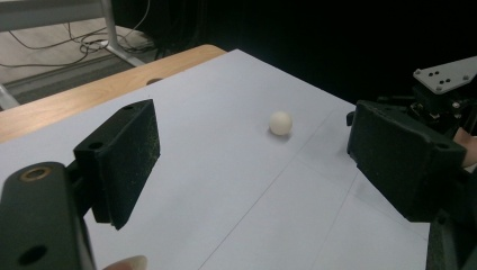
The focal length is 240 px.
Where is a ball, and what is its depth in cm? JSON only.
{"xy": [280, 123], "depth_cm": 39.5}
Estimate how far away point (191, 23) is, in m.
1.739
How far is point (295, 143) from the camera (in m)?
0.414
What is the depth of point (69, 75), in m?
1.650
